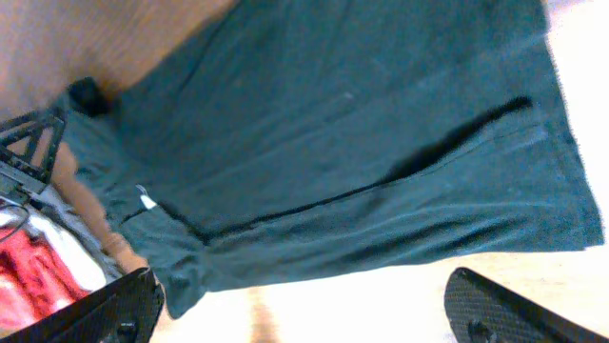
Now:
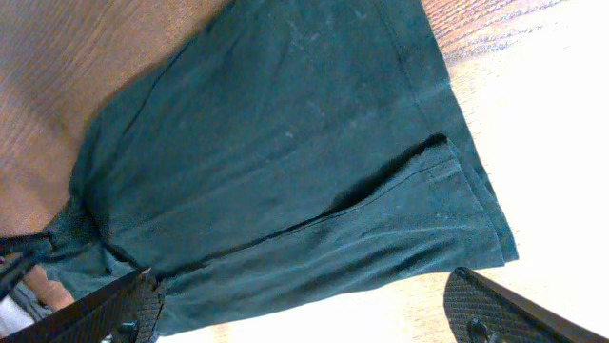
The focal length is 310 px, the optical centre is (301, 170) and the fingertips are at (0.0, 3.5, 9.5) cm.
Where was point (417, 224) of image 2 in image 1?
[483, 198]
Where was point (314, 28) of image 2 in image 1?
out of view
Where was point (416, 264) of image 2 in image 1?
[476, 241]
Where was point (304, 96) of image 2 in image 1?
[369, 52]
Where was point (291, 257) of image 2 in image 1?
[340, 225]
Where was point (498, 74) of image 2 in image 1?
out of view
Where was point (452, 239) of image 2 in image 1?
[523, 217]
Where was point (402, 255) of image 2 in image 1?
[462, 231]
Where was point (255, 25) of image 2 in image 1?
out of view
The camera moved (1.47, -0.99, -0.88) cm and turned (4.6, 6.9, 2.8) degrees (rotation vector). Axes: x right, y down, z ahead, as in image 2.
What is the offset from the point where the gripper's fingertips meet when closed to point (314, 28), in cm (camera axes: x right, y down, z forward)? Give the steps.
Match in image 1: out of view, so can't triangulate
Depth by eye ≈ 20.7 cm
Right of the camera = (x - centre x) * depth / focal length = (314 - 301) * 20.7 / 310 = 0.9 cm
Down from the camera = (y - centre y) * depth / focal length = (28 - 170) * 20.7 / 310 = -9.5 cm
Offset = (right, down, depth) - fingertips = (0.9, -9.5, 20.7) - (0.0, 3.5, 9.5) = (0.9, -13.0, 11.2) cm
Between the fingers? no
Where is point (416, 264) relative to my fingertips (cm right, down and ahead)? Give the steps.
Match in image 1: (476, 241)
Lens distortion: small, but the shift is too small to rely on once the turn is undone
Depth by eye ≈ 26.5 cm
Right of the camera = (x - centre x) * depth / focal length = (416 - 301) * 26.5 / 310 = 9.8 cm
Down from the camera = (y - centre y) * depth / focal length = (264 - 170) * 26.5 / 310 = 8.0 cm
Offset = (right, down, depth) - fingertips = (9.8, 8.0, 26.5) - (0.0, 3.5, 9.5) = (9.8, 4.5, 17.0) cm
Between the fingers? no
